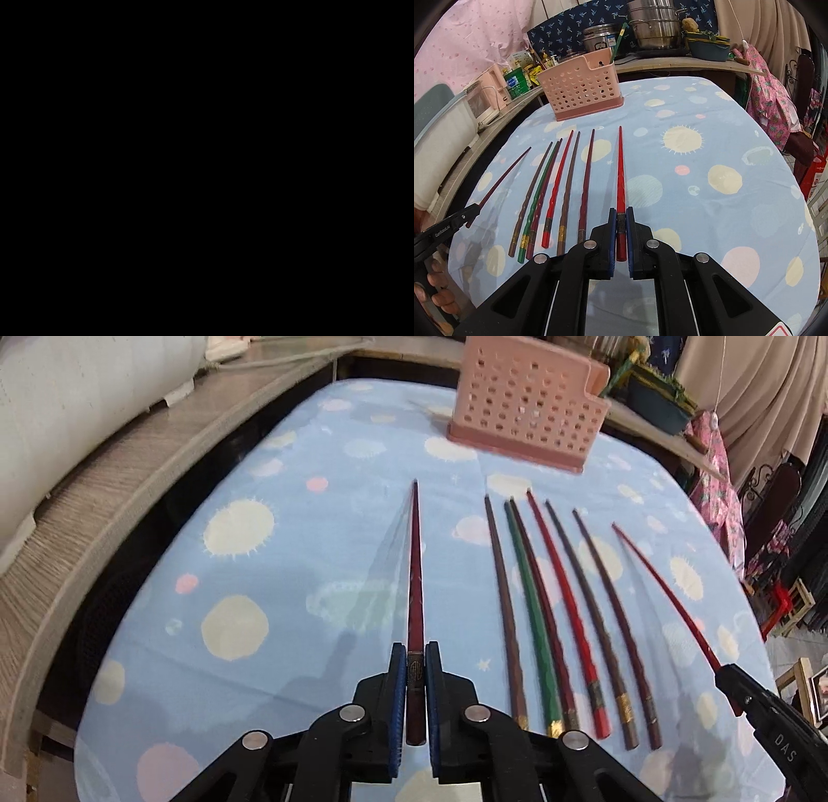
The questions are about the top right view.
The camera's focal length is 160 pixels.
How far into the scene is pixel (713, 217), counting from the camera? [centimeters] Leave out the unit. 14.1
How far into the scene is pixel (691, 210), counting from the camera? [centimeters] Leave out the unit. 15.4
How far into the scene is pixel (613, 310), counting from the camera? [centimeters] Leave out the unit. 10.3
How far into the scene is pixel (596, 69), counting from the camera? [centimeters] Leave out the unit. 28.9
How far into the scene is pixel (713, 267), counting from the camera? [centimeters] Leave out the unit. 5.1
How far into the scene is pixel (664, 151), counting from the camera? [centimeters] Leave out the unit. 22.1
